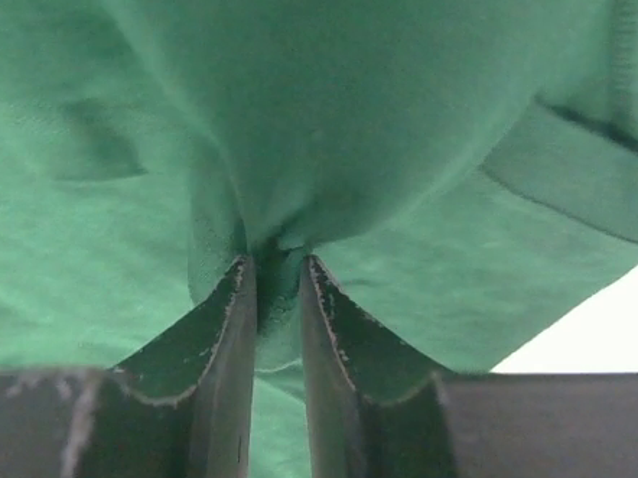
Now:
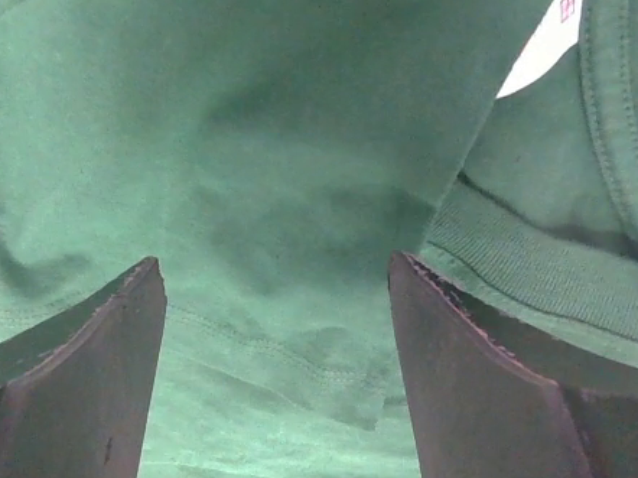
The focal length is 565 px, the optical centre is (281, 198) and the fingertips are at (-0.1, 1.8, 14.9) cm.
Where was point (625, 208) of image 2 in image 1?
[626, 98]
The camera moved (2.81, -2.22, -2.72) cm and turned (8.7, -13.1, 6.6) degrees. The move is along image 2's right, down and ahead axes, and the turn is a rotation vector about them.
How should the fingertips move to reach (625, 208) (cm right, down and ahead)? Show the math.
Match in image 1: (626, 98)
Lens distortion: small
With the camera's turn undone = (626, 98) rotated by (-8.7, 13.1, -6.6) degrees = (812, 121)
Disparity in x = 812 − 625 = 187 px
Pixels from centre = 812 − 281 = 531 px
Depth = (focal length × move right − pixels from centre × move ahead) / disparity = (565 × 2.81 − 531 × (-2.72)) / 187 = (1587.65 − (-1444.32)) / 187 = 3031.97 / 187 = 16.2 cm
Right of the camera = (x − centre x) × depth / focal length = (625 − 281) × 16.2 / 565 = 9.9 cm
Down from the camera = (y − centre y) × depth / focal length = (208 − 198) × 16.2 / 565 = 0.3 cm
From the fingertips = (right, down, depth) − fingertips = (9.9, 0.3, 16.2) − (-0.1, 1.8, 14.9) = (10.0, -1.5, 1.3) cm
Between the fingers? no
